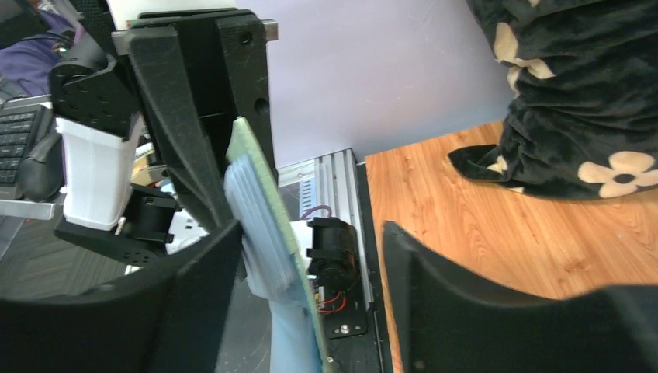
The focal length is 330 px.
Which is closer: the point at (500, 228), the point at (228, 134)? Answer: That's the point at (228, 134).
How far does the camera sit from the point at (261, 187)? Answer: Maybe 13.0 centimetres.
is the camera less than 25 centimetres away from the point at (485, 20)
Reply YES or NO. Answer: NO.
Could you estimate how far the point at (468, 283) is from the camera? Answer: Its depth is about 7.9 centimetres.
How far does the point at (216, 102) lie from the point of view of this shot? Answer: Somewhere near 18.1 centimetres.
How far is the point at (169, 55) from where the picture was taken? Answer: Close to 14.8 centimetres.
